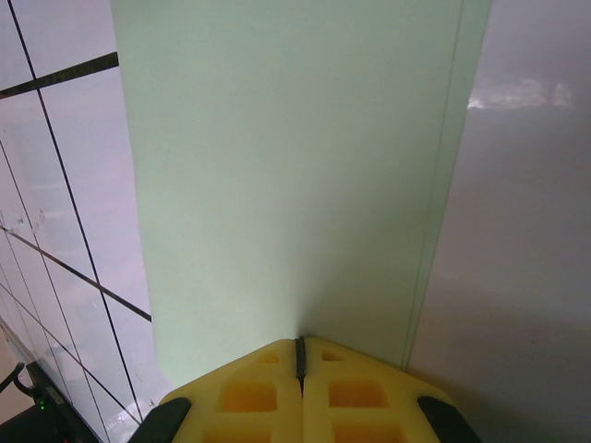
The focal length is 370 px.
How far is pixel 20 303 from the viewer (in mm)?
397

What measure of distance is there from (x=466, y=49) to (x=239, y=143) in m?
0.051

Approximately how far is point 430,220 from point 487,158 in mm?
13

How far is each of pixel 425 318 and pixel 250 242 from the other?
0.047m

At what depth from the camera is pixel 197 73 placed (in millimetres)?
87

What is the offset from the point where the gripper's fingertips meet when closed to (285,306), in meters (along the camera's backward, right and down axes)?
(-0.001, -0.004, -0.013)

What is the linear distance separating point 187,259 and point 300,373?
6.3 centimetres

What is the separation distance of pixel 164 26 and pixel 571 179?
91mm

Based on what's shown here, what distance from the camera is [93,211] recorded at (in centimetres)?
16.1

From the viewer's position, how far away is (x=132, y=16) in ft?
0.315

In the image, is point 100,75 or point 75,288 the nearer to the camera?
point 100,75

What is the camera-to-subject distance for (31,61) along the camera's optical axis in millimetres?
151

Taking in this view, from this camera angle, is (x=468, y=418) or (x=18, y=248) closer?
(x=468, y=418)

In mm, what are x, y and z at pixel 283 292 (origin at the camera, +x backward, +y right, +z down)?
(-93, -3, 17)

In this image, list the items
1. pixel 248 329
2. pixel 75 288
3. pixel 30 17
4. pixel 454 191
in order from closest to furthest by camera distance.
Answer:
pixel 454 191, pixel 248 329, pixel 30 17, pixel 75 288

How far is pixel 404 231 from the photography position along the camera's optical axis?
0.213 feet

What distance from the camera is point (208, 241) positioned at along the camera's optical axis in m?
0.108

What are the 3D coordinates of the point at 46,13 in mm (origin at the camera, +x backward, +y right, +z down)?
(-128, -88, -75)

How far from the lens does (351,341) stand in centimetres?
8.3

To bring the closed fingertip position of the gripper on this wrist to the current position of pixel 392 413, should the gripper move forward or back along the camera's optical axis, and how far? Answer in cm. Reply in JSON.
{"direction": "back", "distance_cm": 3.5}

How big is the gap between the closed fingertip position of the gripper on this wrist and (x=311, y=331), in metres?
0.009

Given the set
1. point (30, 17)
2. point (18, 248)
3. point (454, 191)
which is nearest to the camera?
point (454, 191)

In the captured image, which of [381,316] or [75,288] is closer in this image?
[381,316]

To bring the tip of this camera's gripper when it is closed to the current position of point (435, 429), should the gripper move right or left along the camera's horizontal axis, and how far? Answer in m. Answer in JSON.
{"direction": "right", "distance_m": 0.019}

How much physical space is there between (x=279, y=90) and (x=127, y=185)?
8.2 centimetres

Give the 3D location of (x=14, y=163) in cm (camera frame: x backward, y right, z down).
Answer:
(-22.3, -17.3, -3.8)

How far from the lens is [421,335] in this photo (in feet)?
0.228
